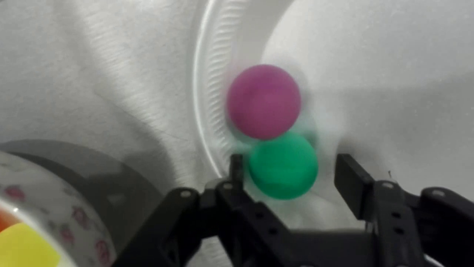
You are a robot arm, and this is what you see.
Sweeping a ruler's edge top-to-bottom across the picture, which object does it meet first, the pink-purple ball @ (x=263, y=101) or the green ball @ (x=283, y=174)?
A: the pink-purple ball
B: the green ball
A: the pink-purple ball

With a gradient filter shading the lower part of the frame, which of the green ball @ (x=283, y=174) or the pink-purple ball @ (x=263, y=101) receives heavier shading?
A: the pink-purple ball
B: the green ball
B: the green ball

